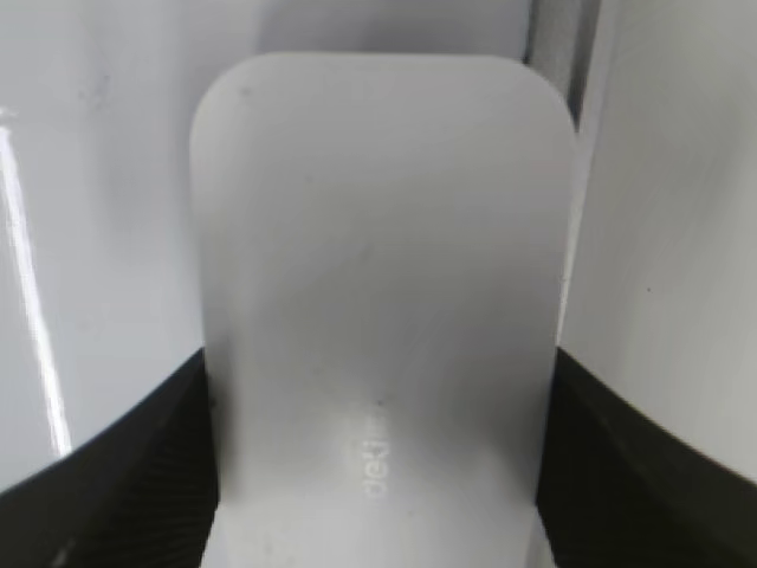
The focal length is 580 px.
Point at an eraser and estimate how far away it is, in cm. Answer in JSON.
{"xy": [379, 237], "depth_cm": 9.1}
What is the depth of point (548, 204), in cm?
9.2
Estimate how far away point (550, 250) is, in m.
0.094
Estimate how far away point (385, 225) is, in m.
0.091
